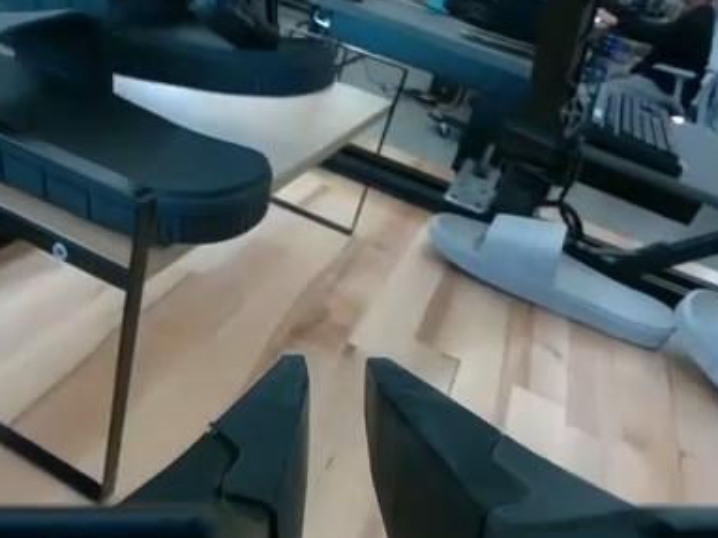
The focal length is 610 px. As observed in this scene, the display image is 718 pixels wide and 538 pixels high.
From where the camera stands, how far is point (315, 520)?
31.3 centimetres

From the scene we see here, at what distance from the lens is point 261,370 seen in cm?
39.2

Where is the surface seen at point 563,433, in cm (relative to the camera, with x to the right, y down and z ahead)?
(13.6, 11.1, 42.7)

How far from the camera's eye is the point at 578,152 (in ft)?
2.290

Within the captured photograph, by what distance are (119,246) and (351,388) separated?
218mm

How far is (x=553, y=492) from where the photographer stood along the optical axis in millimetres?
63

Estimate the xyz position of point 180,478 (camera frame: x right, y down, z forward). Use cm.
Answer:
(-1.9, 2.2, 6.1)

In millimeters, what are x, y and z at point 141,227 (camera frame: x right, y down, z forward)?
(-78, -15, 209)

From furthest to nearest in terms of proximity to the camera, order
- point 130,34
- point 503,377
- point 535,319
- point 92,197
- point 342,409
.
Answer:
1. point 535,319
2. point 503,377
3. point 342,409
4. point 130,34
5. point 92,197

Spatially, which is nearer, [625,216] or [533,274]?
[533,274]

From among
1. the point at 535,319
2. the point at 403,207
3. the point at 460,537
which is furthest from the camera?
the point at 403,207

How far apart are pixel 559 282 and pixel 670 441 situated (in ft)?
0.656

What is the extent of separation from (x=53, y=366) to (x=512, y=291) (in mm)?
396

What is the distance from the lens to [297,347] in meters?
0.419

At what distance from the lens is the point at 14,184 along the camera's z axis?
22.3 centimetres

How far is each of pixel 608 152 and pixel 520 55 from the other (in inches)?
9.03

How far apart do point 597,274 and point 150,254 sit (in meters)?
0.566

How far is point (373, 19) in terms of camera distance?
108.6 cm

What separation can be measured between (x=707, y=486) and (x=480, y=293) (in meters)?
0.212

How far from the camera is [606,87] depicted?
1.378m

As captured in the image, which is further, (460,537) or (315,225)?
(315,225)

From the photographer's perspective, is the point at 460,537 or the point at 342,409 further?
the point at 342,409

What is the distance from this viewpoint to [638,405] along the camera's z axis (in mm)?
483
